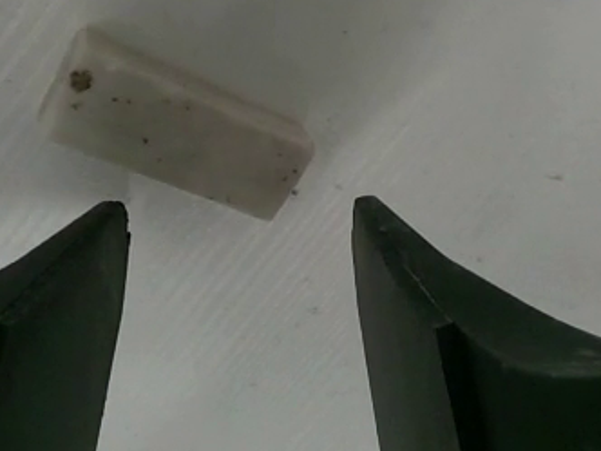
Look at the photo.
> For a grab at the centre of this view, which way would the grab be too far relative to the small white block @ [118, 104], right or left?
Right.
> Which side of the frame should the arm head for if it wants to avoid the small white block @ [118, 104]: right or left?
Right.
